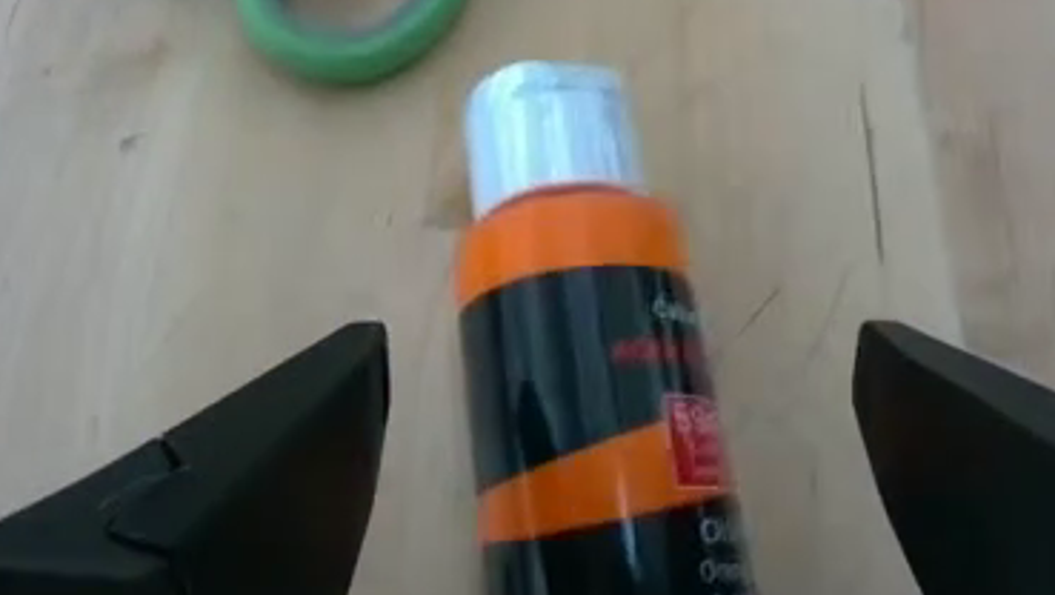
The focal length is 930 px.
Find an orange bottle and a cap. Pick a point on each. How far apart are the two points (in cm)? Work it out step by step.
Orange bottle: pixel (621, 587), depth ≈ 10.1 cm
Cap: pixel (550, 133), depth ≈ 13.2 cm
Gap across the image ≈ 5.2 cm
Depth gap = 13.2 − 10.1 = 3.1 cm
Distance = √(gap across the image² + depth gap²) = √(5.2² + 3.1²) = 6.1 cm
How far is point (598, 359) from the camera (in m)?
0.113
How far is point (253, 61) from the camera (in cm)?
16.9
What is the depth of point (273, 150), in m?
0.160
